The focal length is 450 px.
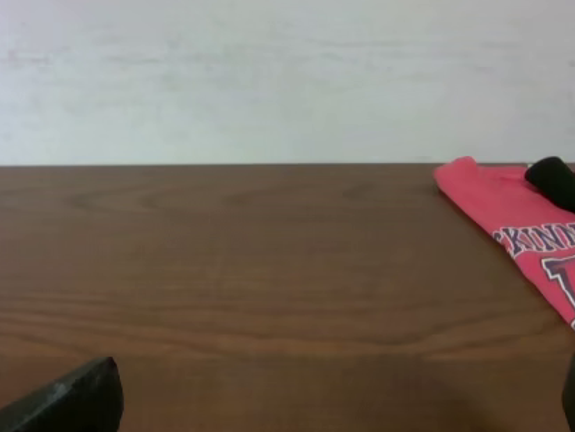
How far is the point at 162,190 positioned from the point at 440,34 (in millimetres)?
380

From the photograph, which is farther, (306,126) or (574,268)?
(306,126)

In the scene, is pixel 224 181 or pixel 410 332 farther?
pixel 224 181

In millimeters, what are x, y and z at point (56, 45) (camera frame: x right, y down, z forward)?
(-277, -206, 583)

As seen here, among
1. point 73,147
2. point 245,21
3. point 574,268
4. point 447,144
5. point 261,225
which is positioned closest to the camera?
point 574,268

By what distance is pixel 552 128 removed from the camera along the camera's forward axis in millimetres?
541

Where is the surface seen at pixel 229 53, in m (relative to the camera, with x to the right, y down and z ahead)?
(-0.068, -0.194, 0.555)

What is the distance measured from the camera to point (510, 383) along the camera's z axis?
282 mm

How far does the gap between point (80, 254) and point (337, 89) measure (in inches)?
13.34

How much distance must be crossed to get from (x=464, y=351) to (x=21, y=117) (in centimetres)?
61.9

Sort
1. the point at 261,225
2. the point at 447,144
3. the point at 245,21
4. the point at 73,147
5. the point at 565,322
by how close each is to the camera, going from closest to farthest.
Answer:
the point at 565,322 < the point at 261,225 < the point at 245,21 < the point at 447,144 < the point at 73,147

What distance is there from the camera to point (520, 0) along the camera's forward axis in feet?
1.571

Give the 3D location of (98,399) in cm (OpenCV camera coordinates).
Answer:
(-3.8, 3.7, 9.5)

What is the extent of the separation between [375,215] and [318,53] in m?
0.206

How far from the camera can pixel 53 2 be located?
55.8 centimetres

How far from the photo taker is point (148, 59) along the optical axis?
57.3 cm

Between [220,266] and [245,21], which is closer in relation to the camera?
[220,266]

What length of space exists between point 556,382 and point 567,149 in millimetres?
385

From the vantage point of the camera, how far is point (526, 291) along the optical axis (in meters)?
0.358

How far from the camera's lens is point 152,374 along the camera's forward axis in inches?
12.62

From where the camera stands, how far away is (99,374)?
96 millimetres

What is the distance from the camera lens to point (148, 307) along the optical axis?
1.262 feet

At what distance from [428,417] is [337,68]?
1.343ft
